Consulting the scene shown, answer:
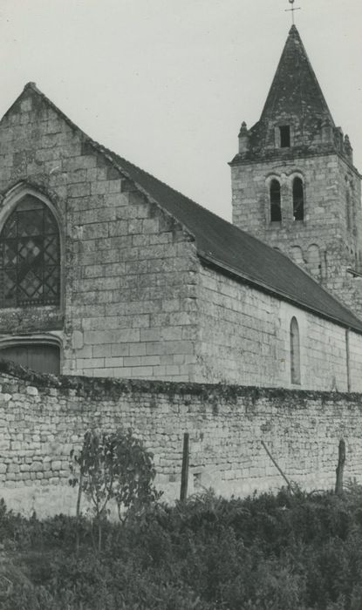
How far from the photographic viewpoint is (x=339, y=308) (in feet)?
103

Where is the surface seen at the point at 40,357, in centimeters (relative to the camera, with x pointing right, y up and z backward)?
(-291, -109, -1917)

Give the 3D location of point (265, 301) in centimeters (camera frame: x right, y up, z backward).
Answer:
(202, 7, -2209)

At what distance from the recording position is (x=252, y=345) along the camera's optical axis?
829 inches

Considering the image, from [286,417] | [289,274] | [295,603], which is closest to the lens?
[295,603]

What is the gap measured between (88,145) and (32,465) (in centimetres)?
942

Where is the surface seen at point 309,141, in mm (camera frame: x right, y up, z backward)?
(4831, 6161, -34875)

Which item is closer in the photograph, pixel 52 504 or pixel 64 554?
pixel 64 554

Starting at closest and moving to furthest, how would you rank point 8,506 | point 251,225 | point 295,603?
1. point 295,603
2. point 8,506
3. point 251,225

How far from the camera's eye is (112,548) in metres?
9.73

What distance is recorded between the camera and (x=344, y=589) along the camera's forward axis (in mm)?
8898

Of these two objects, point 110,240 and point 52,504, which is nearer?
point 52,504

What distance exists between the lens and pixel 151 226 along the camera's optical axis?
722 inches

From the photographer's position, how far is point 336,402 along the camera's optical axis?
19.5 meters

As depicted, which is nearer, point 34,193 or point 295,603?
point 295,603

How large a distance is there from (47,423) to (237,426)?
4838 mm

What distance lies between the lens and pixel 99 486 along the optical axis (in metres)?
10.3

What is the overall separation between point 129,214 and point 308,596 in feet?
36.1

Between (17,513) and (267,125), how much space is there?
27.1 metres

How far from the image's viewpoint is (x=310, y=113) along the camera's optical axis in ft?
116

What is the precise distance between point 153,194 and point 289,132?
15.9m

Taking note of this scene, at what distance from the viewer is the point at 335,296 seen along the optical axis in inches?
1304

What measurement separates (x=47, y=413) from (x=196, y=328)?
265 inches
